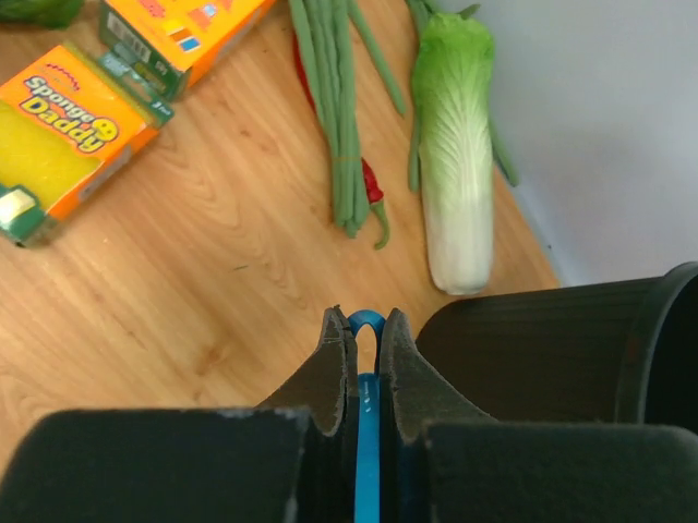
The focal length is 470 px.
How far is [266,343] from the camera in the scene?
17.47 inches

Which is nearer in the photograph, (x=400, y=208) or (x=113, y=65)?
(x=113, y=65)

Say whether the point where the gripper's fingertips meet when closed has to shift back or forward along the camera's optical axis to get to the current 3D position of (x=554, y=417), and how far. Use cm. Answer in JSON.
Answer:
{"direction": "forward", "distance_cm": 18.1}

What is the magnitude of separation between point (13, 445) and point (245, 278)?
0.208 metres

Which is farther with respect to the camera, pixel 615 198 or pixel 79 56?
pixel 615 198

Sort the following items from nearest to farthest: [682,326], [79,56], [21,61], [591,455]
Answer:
[591,455]
[79,56]
[21,61]
[682,326]

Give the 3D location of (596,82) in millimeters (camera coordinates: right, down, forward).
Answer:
(261, -190, 482)

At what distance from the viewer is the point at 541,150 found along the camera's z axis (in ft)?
1.912

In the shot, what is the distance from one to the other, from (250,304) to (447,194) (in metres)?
0.229

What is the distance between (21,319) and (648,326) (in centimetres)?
43.7

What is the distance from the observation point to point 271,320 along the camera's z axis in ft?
1.466

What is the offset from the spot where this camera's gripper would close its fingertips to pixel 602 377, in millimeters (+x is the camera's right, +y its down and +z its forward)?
(160, 58, 150)

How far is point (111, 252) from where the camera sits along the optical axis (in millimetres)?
388

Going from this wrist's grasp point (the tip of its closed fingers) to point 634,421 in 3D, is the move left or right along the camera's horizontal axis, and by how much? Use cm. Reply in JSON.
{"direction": "right", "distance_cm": 16.4}

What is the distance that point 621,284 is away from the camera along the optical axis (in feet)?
1.154

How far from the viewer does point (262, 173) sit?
45.4 centimetres

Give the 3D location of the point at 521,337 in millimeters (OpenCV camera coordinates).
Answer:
(146, 64, 388)

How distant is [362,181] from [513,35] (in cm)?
24.9

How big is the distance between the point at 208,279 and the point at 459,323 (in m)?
0.249

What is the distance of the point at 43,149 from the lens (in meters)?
0.313

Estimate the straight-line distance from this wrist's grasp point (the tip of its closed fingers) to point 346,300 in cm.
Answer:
34.0

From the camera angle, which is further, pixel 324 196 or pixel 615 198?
pixel 615 198

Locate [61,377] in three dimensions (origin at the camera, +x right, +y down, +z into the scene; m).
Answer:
(-0.217, 0.088, 0.365)

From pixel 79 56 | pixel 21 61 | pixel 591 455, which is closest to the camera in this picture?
pixel 591 455

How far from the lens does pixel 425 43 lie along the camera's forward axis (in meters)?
0.507

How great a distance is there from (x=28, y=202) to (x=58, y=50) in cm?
10.4

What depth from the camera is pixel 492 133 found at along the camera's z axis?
1.993 ft
